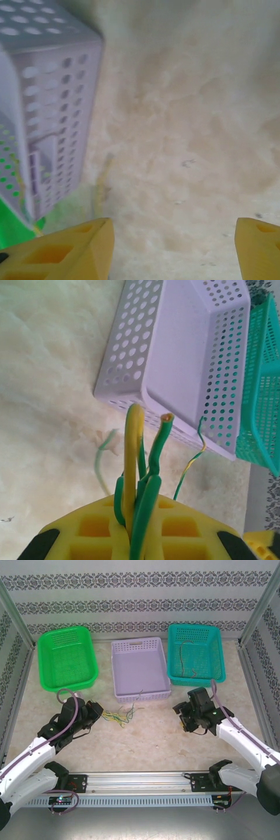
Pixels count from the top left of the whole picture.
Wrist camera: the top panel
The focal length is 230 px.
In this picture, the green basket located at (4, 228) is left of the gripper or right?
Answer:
left
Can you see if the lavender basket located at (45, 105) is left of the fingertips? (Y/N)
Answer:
Y
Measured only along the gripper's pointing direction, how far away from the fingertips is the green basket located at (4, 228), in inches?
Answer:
approx. 8.8in
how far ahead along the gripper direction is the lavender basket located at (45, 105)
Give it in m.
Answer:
approx. 0.102m
